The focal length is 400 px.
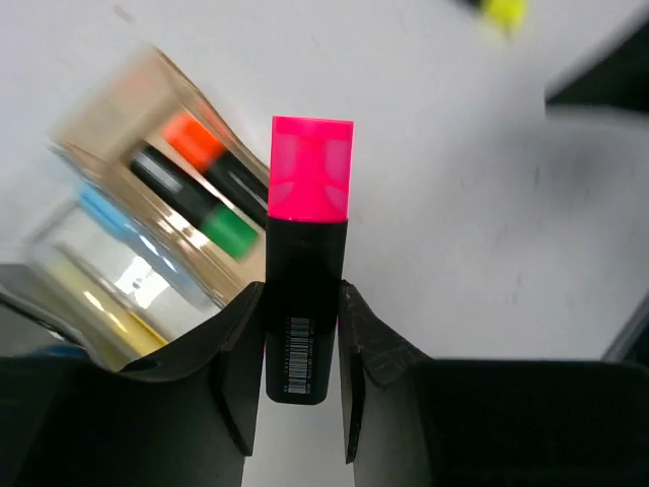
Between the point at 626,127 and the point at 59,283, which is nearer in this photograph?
the point at 59,283

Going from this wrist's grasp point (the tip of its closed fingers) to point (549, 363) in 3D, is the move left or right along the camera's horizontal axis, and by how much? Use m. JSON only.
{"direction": "right", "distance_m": 0.025}

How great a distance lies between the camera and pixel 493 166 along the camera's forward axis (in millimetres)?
327

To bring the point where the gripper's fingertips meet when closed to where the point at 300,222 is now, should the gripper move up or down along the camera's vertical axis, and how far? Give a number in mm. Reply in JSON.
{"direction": "up", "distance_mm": 24}

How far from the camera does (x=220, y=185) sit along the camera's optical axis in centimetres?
28.9

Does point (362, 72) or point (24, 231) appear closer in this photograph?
point (24, 231)

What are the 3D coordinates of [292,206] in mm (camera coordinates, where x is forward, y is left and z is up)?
(124, 8, 13)

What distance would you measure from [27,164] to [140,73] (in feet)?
0.33

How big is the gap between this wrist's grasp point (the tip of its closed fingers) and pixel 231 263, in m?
0.16

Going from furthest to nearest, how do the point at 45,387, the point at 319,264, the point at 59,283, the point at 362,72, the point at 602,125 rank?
the point at 602,125, the point at 362,72, the point at 59,283, the point at 319,264, the point at 45,387

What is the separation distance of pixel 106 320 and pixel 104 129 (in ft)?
0.44

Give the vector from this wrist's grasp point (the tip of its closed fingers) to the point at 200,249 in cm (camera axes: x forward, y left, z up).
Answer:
(14.2, 8.0, 1.5)

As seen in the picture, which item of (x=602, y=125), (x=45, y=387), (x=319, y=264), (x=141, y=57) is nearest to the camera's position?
(x=45, y=387)

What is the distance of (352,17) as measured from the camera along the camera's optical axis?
30.7 cm

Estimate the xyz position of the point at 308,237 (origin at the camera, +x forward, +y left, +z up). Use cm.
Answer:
(12.7, 0.3, 0.3)

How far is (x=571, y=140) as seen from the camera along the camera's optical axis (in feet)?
1.11

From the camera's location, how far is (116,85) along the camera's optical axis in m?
0.28

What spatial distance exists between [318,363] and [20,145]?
0.27m

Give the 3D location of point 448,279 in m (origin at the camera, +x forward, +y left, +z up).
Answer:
(0.322, -0.107, -0.026)

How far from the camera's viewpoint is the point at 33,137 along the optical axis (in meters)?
0.27

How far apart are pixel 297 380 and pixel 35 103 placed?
27.2 cm

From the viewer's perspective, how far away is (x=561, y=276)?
0.34m

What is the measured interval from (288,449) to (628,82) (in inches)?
12.20

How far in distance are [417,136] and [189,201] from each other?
18.3 cm

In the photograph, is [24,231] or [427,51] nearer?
[24,231]

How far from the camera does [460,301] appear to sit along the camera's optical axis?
32.3 cm

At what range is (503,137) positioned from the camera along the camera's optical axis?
328mm
